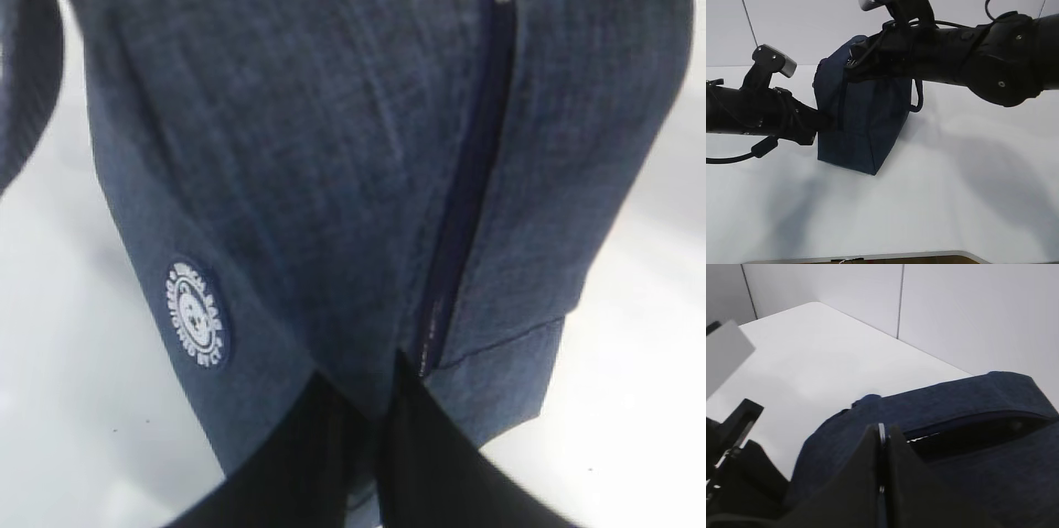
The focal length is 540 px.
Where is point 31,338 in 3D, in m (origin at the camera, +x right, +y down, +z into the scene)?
(-0.143, 0.041, 0.244)

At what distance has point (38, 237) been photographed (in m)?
0.272

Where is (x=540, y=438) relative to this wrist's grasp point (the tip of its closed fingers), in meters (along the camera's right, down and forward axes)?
(0.079, 0.052, 0.119)

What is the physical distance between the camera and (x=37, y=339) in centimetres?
24.4

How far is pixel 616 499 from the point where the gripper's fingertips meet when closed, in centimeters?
16.8

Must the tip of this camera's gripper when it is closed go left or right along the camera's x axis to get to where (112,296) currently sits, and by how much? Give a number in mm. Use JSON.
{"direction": "left", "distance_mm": 117}

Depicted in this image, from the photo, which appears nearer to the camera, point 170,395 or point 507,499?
point 507,499

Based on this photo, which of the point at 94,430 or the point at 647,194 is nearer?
the point at 94,430

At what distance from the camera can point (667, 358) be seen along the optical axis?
269 mm

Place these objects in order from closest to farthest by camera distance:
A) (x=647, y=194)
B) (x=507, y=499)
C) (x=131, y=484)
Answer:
(x=507, y=499) < (x=131, y=484) < (x=647, y=194)

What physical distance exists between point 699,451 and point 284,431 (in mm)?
237

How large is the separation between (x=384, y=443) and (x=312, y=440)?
0.040 feet

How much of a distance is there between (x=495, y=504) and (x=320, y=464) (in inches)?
0.94

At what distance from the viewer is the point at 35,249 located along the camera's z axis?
269 millimetres

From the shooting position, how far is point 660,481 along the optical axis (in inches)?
9.21

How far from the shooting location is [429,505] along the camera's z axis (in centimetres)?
6.5

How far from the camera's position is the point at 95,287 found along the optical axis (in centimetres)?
26.1

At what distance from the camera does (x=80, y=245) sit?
272mm

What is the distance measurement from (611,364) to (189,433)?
197mm

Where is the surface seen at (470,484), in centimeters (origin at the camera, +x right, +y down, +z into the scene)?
(1.5, 3.0, 7.0)

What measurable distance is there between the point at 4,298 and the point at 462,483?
0.833ft

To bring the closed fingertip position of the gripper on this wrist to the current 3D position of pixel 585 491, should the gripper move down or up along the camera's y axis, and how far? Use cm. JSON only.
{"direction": "down", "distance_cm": 7.1}

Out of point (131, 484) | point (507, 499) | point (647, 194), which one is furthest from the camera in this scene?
point (647, 194)

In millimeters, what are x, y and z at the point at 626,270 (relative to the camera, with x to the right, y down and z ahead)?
(149, 13, 298)

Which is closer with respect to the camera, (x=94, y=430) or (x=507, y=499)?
(x=507, y=499)

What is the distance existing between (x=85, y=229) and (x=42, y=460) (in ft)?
0.370

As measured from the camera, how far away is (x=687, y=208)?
32.9 cm
